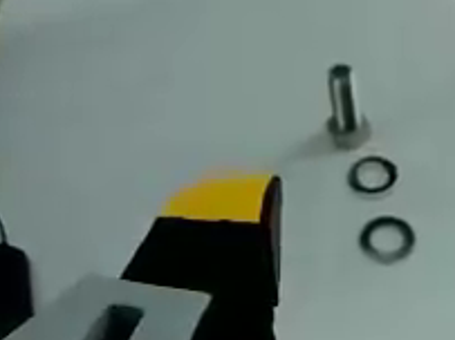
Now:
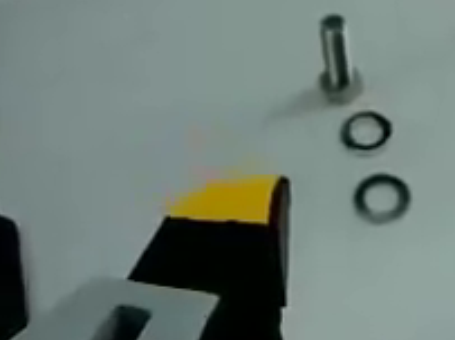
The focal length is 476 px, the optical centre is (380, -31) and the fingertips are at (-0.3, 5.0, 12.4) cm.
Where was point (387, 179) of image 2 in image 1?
[392, 221]
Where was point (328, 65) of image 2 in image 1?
[335, 111]
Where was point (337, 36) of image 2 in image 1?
[344, 85]
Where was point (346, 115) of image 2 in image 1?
[353, 159]
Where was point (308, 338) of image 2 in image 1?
out of view
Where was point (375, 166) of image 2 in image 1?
[381, 209]
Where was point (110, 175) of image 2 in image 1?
[121, 209]
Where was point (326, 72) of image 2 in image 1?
[333, 118]
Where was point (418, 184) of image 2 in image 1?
[422, 226]
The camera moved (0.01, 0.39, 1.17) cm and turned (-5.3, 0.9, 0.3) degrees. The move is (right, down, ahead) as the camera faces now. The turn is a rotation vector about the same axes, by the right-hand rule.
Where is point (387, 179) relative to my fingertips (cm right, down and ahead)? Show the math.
In image 1: (392, 221)
Lens distortion: too large to triangulate
Depth by eye ~ 28.2 cm
Right of the camera ~ 0.4 cm
Down from the camera ~ 13.4 cm
Offset = (right, down, depth) - fingertips = (0.4, 13.4, 28.2) - (-0.3, 5.0, 12.4) = (0.7, 8.4, 15.8) cm
Would closing now pinch that exact spot? no
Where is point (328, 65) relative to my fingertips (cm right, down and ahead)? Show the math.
In image 1: (335, 111)
Lens distortion: small
With the camera's turn undone = (335, 111) rotated by (5.3, -0.9, -0.3) degrees = (329, 65)
Parallax in x = 329 - 328 = 1 px, too small to triangulate
Depth by eye ~ 32.6 cm
Right of the camera = (x - centre x) * depth / focal length = (328 - 380) * 32.6 / 476 = -3.6 cm
Down from the camera = (y - centre y) * depth / focal length = (65 - (-31)) * 32.6 / 476 = 6.6 cm
Offset = (right, down, depth) - fingertips = (-3.6, 6.6, 32.6) - (-0.3, 5.0, 12.4) = (-3.3, 1.6, 20.2) cm
Would closing now pinch that exact spot? no
